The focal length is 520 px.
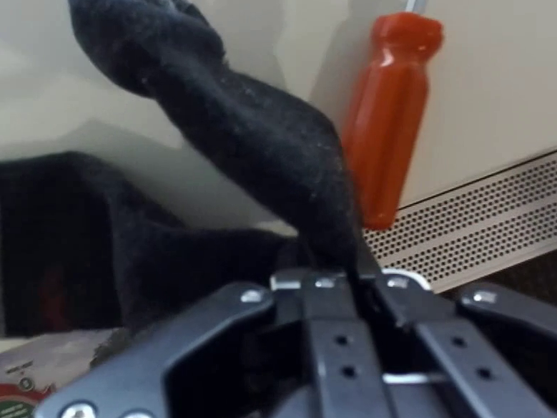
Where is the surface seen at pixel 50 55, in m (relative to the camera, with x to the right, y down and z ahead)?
(-0.099, -0.067, 0.220)

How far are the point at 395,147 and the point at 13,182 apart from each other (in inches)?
6.28

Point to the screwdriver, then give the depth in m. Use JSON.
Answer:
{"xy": [390, 120], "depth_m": 0.219}

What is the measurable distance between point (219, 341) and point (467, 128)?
0.619 feet

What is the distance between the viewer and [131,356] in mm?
97

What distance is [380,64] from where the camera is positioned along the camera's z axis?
221mm

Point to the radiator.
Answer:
(538, 206)

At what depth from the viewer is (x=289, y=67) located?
0.777 ft

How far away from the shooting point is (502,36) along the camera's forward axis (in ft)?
0.82

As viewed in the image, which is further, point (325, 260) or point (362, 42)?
point (362, 42)

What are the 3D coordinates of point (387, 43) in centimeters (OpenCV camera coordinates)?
(4.5, -6.9, 22.0)

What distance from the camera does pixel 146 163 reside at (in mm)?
231

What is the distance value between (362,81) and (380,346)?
0.14 meters

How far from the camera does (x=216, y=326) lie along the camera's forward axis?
0.353ft

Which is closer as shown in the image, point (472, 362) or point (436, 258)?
point (472, 362)

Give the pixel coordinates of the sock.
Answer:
(268, 141)

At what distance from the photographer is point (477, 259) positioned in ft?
0.86

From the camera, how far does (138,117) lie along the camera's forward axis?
0.23m

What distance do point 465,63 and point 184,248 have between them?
15.8cm
